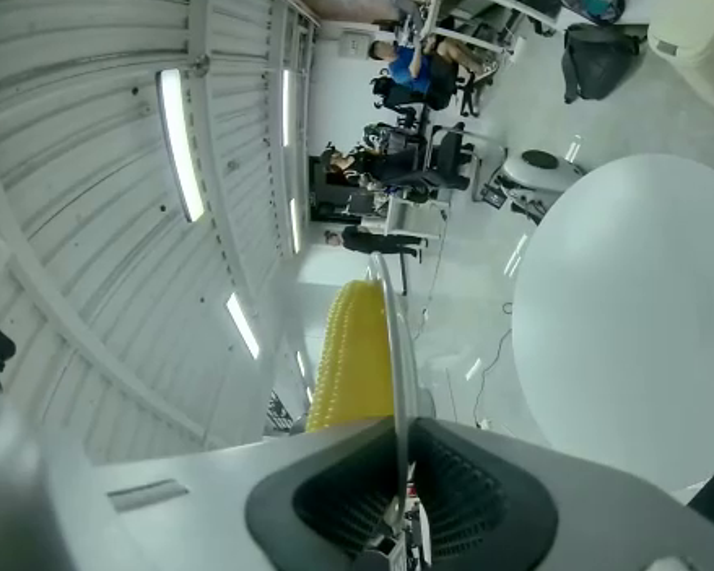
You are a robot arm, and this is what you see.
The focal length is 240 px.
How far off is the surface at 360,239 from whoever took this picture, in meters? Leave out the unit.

3.75

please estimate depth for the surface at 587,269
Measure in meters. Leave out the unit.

0.28

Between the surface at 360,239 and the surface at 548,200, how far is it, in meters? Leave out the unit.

3.01

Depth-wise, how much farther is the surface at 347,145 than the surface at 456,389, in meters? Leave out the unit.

2.67

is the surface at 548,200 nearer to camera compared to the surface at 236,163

Yes

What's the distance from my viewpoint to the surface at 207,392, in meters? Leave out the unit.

2.75

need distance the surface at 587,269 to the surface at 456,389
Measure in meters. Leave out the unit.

2.14

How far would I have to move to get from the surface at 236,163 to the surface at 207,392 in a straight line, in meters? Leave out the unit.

2.89

